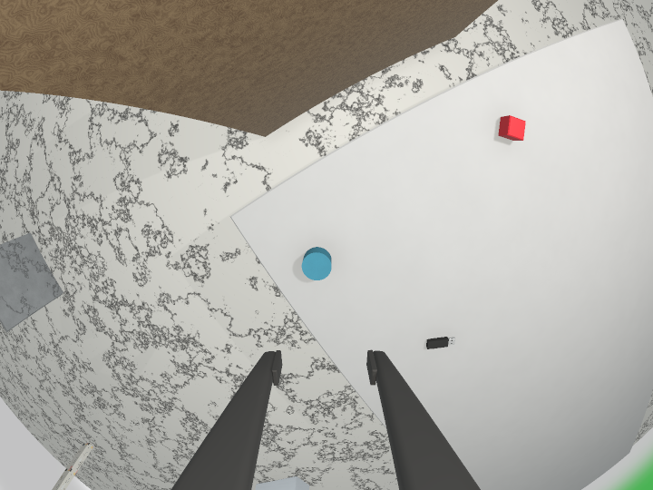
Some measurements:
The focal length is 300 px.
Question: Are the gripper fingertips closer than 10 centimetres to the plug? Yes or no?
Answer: no

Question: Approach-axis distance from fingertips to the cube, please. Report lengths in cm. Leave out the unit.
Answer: 23.5

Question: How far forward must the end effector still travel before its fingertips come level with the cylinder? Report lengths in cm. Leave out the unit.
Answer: 24.6

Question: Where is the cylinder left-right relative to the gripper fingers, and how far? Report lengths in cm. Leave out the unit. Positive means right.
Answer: -0.9

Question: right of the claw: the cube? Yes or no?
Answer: yes

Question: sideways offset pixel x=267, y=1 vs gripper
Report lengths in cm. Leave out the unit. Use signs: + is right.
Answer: -6.1

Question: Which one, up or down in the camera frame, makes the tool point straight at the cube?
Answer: up

